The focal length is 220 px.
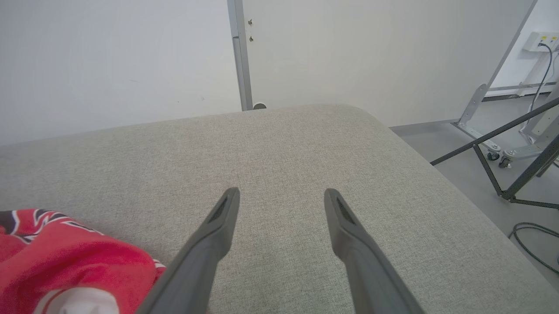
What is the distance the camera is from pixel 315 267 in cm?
18.5

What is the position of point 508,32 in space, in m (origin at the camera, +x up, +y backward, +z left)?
(0.432, -0.696, -0.810)

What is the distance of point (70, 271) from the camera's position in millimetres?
118

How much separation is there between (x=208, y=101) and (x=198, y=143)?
31.0cm

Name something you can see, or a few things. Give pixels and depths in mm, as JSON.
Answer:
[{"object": "garment", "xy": [65, 262], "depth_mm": 119}]

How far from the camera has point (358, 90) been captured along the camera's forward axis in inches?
28.50

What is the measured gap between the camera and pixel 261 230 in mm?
209

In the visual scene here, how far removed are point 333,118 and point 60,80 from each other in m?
0.621

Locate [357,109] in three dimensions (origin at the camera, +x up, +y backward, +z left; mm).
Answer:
(96, -449, -167)

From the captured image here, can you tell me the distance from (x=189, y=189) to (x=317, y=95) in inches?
22.19

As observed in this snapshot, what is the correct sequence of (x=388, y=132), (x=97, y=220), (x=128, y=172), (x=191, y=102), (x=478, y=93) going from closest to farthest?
1. (x=97, y=220)
2. (x=128, y=172)
3. (x=388, y=132)
4. (x=191, y=102)
5. (x=478, y=93)

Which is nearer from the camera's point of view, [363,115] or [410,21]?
[363,115]

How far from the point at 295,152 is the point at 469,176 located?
0.800m

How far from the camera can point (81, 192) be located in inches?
9.38

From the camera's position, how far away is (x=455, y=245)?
0.206 m

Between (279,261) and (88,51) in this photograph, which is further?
(88,51)

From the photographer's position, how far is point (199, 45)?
1.620 feet

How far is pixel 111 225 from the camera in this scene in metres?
0.208
